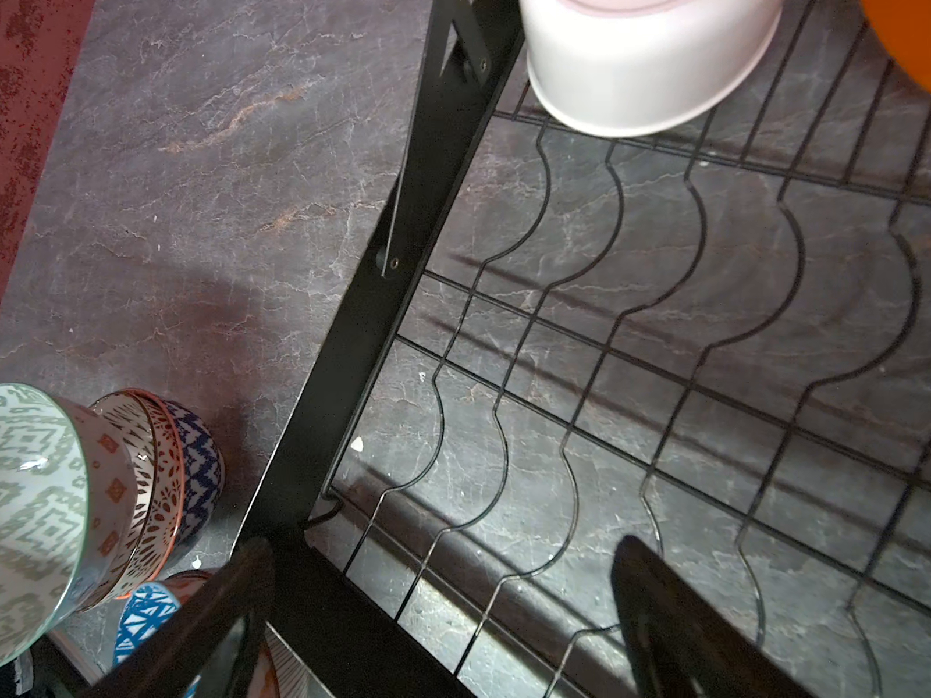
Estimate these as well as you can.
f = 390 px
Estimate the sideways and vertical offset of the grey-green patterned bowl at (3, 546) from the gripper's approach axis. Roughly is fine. 24 centimeters left, 11 centimeters down
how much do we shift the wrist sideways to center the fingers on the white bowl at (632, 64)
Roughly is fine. 8 centimeters right
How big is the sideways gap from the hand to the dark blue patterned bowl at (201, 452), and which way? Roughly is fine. 15 centimeters left
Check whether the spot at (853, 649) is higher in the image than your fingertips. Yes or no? No
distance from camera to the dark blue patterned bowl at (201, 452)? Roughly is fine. 25 centimeters
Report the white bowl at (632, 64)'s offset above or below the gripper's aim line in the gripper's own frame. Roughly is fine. 11 centimeters up
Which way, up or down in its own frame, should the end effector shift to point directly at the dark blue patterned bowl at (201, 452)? Down
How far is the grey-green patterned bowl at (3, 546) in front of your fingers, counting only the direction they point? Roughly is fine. 9 centimeters
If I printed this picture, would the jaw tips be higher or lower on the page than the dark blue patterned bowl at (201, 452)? Lower
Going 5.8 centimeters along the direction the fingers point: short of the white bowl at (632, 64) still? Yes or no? Yes
